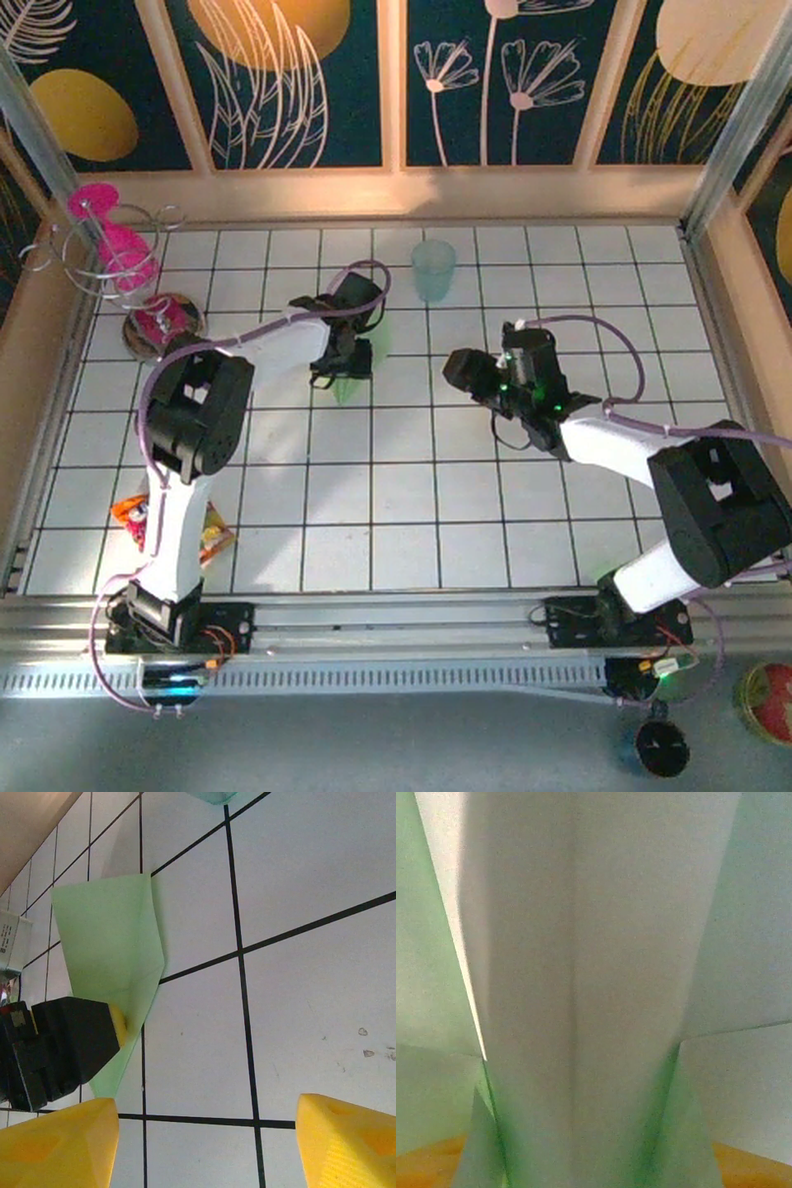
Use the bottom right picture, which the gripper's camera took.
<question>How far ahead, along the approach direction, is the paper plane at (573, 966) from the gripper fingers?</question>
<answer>0.011 metres</answer>
